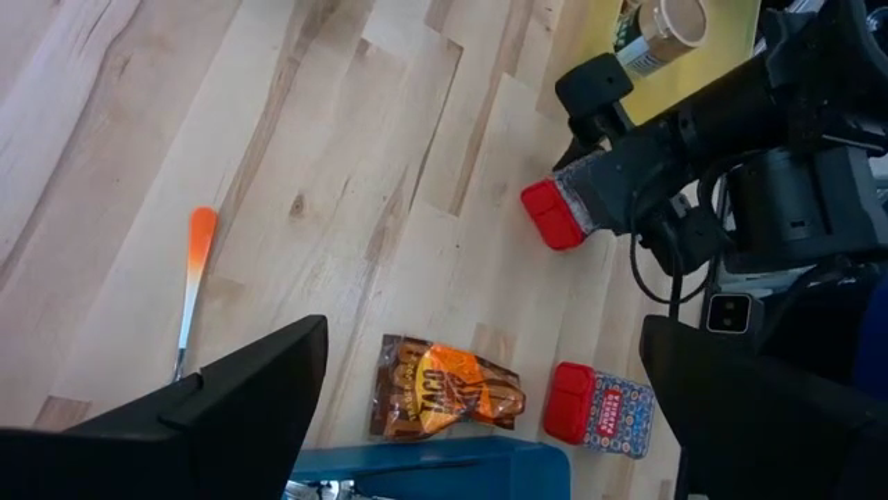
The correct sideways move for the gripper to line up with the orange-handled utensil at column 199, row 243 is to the left.
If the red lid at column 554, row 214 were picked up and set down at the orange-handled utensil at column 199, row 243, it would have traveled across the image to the left.
